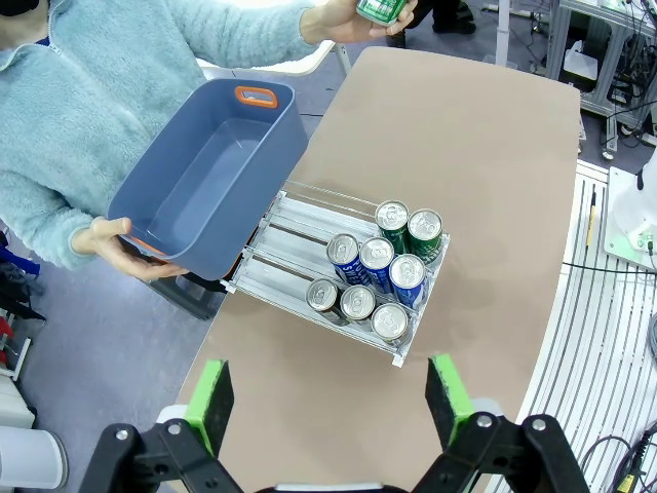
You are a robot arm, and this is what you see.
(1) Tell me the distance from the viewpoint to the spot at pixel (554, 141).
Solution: 0.680 meters
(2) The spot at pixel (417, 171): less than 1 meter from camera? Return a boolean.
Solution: true
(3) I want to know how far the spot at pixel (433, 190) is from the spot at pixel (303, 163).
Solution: 0.296 meters
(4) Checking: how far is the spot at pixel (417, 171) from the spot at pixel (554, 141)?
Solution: 0.325 meters
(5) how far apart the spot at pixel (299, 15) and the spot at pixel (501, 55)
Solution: 1.540 meters
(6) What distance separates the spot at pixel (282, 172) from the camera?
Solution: 0.548 meters
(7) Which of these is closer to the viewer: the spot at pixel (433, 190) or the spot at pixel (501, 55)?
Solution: the spot at pixel (433, 190)
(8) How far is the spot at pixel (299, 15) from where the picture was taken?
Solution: 0.492 meters
